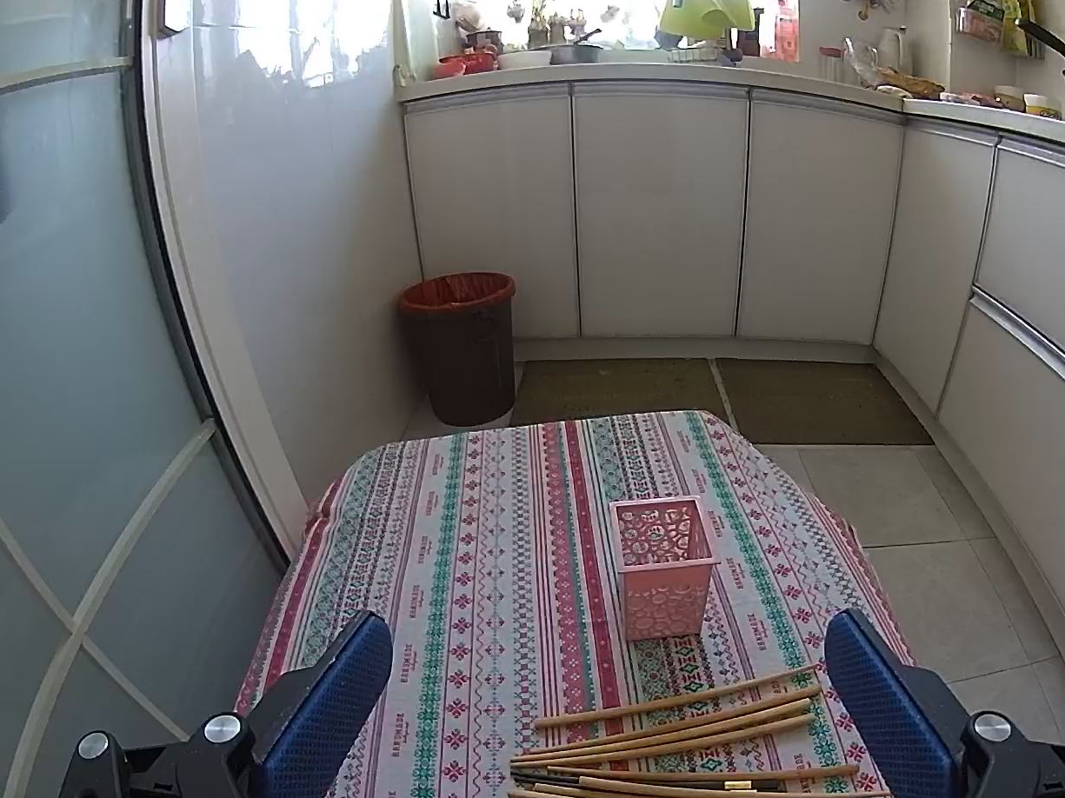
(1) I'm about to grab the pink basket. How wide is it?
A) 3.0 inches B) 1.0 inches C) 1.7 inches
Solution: A
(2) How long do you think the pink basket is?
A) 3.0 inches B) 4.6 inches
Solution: B
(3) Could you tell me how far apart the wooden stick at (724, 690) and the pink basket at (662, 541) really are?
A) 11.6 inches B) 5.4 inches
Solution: B
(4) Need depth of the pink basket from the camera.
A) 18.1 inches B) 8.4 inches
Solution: A
